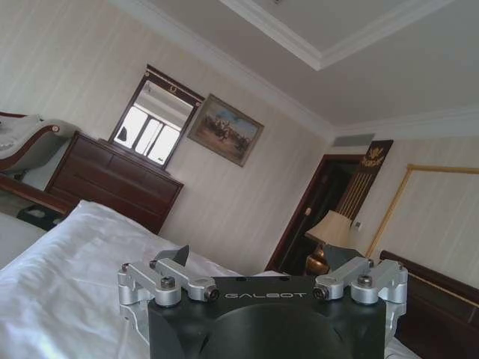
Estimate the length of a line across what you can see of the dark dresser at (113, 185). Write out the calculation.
Physical span ≈ 111.8 cm
Edge pixels: (61, 160), (168, 213)
Span in the image = √((168 − 61)² + (213 − 160)²) = 119 px
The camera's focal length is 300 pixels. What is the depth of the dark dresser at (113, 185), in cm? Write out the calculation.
Depth = focal length × physical span / span in the image = 300 × 111.8 / 119 = 281.8 cm
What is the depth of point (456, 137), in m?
2.337
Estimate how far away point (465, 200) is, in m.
2.030
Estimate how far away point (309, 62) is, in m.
2.822
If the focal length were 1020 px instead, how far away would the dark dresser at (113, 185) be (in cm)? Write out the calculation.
Depth = focal length × physical span / span in the image = 1020 × 111.8 / 119 = 958.3 cm
